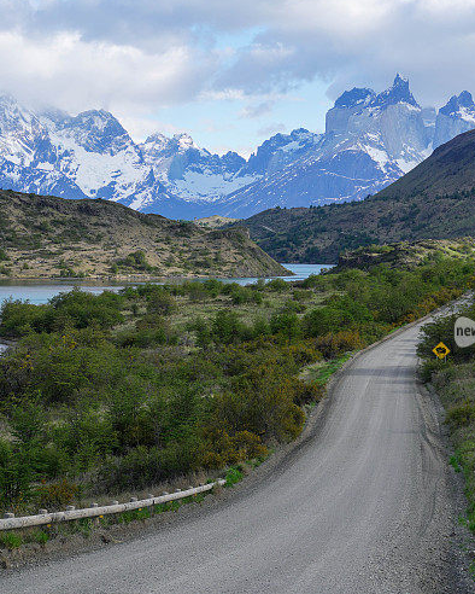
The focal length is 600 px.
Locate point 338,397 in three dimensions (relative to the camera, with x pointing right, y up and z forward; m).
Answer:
(4.95, -4.98, 28.97)

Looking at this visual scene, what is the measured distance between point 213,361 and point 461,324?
15.6m

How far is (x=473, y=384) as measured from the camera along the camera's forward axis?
29232 millimetres

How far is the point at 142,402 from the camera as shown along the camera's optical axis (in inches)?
858

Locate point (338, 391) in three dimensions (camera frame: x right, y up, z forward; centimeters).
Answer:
(518, -490, 3033)

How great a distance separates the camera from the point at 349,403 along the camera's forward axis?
1090 inches

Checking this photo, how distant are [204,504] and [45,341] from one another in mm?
31193

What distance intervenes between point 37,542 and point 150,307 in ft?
203

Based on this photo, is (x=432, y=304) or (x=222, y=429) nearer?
(x=222, y=429)

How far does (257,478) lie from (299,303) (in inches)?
2226

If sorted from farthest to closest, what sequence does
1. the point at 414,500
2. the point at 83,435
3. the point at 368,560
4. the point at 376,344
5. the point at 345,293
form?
1. the point at 345,293
2. the point at 376,344
3. the point at 83,435
4. the point at 414,500
5. the point at 368,560

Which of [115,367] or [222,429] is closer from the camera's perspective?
[222,429]

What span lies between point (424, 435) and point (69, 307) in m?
44.5

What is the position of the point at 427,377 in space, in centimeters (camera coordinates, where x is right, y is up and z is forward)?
(1104, -469, 3393)

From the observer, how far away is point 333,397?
95.1ft

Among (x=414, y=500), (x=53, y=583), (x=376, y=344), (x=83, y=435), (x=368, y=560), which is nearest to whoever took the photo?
(x=53, y=583)

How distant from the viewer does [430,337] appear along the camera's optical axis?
38.2m

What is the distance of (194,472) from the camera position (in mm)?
17287

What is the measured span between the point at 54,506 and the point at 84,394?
16184 millimetres

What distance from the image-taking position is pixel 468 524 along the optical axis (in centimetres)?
1341

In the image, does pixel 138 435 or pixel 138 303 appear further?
pixel 138 303

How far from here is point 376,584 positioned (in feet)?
32.0

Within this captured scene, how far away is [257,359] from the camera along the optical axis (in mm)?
34964
